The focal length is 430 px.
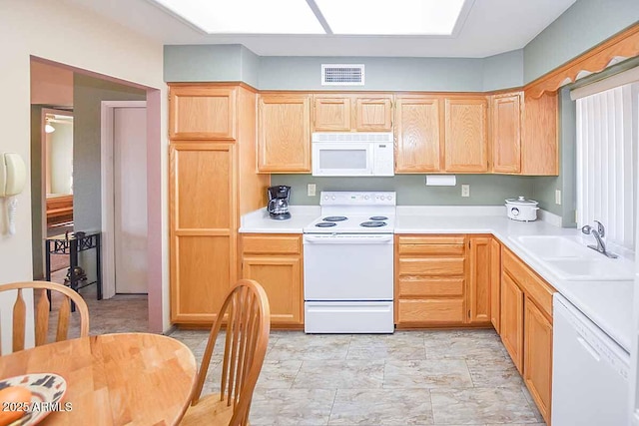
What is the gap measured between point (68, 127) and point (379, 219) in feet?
29.4

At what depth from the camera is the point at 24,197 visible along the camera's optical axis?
7.04 feet

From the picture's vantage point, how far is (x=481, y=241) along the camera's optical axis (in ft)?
11.0

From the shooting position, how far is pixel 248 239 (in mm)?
3434

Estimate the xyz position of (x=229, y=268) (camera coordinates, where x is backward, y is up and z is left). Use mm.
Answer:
(-3436, -442, 715)

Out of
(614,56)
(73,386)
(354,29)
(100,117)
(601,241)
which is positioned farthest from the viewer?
(100,117)

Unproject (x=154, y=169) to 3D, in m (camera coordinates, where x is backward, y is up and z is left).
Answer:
(-3.33, 0.34, 1.27)

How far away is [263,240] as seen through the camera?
3432mm

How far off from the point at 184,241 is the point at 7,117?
161 cm

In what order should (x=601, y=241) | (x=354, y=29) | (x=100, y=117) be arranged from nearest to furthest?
(x=601, y=241)
(x=354, y=29)
(x=100, y=117)

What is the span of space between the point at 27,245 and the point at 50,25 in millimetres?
1159

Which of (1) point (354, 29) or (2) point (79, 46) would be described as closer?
(2) point (79, 46)

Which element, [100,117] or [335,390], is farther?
[100,117]

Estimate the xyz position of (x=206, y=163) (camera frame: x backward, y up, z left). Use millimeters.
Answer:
(-3383, 389, 883)

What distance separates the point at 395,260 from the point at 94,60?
249cm

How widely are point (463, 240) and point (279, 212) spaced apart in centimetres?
158

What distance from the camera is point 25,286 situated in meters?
1.75

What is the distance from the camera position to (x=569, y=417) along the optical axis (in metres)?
1.71

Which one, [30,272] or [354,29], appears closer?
[30,272]

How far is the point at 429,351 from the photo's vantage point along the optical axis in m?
3.11

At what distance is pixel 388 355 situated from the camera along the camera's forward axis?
3.06m

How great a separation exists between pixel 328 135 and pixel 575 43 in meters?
1.89

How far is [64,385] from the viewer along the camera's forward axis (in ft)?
4.00
